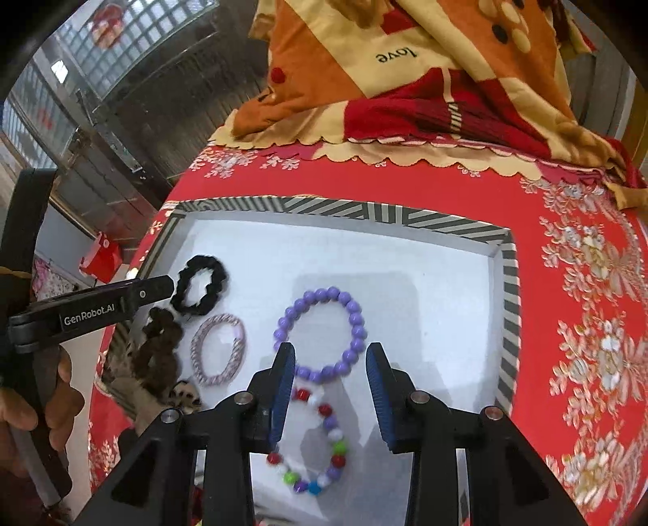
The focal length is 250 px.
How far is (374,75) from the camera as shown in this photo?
24.8 centimetres

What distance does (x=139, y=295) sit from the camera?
0.455 ft

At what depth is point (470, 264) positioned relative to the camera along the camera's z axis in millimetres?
168

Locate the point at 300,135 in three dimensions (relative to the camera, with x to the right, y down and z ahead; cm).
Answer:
(-3.4, -19.9, 28.3)

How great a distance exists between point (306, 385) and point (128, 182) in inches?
45.15

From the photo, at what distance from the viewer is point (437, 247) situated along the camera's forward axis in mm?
180

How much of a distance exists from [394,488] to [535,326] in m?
0.154

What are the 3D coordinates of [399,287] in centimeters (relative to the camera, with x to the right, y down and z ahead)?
(5.2, 0.1, 17.5)

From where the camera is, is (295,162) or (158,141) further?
(158,141)

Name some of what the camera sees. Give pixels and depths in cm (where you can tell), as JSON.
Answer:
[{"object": "striped-edged tray", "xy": [510, 283], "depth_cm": 12.9}, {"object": "purple bead bracelet", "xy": [322, 334]}, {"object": "red floral bedspread", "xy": [466, 194], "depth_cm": 20.2}]

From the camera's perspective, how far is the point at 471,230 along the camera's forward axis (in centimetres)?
15.2

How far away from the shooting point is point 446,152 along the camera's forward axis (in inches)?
8.84

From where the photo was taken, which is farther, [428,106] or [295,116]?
[295,116]

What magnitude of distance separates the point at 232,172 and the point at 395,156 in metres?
0.218

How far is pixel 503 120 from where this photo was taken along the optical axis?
21.1cm

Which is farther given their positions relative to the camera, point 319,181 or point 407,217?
point 319,181

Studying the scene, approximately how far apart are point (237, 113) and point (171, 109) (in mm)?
470

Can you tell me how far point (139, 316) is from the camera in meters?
0.217
